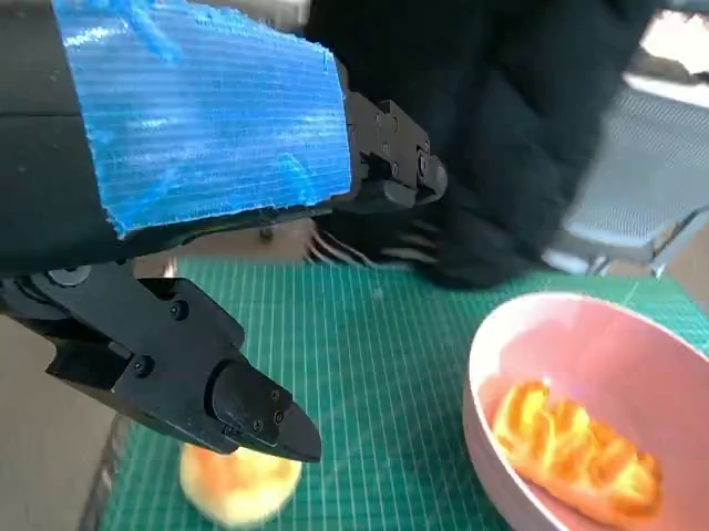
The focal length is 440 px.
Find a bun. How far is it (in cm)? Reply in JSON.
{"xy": [238, 487], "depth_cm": 25.2}
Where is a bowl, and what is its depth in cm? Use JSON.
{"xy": [665, 366], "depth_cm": 31.6}
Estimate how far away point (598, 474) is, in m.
0.268
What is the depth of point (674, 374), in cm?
31.2
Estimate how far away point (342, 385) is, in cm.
34.9
